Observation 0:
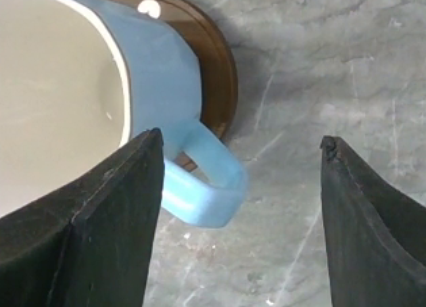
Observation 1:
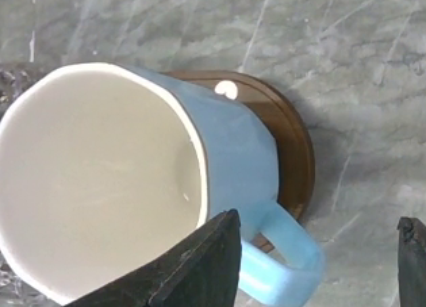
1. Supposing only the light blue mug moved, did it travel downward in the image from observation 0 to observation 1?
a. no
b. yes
b.
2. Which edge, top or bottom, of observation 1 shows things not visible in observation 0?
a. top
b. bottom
a.
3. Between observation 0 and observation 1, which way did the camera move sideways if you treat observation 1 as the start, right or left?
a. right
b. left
a.
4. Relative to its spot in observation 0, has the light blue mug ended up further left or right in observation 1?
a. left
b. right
b.
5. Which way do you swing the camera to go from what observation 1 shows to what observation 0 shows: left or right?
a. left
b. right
b.
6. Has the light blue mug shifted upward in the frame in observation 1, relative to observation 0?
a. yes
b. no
b.
